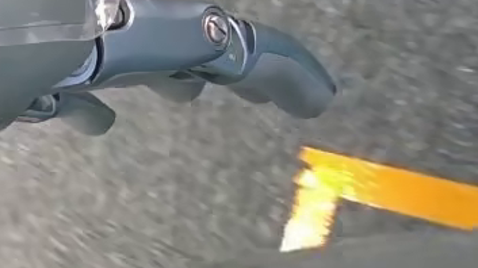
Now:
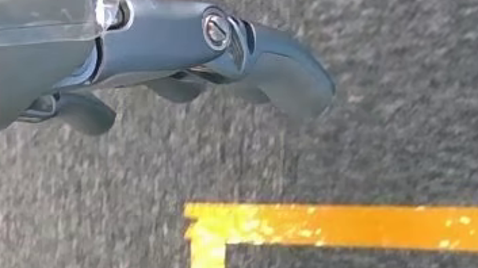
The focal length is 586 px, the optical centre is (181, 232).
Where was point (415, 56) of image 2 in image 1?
out of view
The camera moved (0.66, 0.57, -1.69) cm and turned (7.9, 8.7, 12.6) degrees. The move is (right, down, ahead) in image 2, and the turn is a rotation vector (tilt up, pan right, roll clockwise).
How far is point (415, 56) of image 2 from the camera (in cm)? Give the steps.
Same point in image 1: out of view, so can't triangulate
Depth by eye: about 25.0 cm
